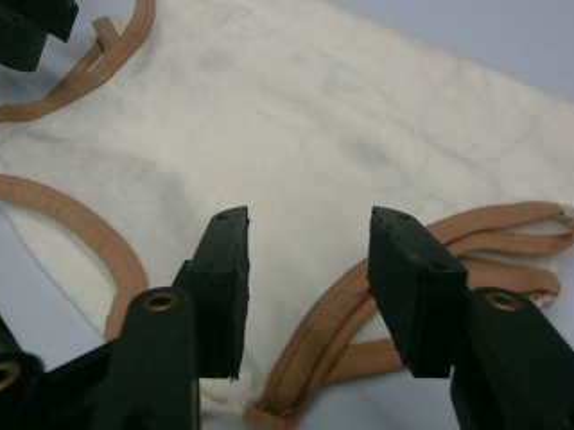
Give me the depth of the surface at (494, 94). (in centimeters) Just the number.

20.3

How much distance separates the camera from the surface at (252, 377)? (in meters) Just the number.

0.139

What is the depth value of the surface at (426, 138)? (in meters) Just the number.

0.190

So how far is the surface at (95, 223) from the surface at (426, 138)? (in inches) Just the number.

6.3

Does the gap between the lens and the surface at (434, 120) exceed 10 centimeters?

yes

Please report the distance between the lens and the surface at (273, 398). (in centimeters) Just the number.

13.1

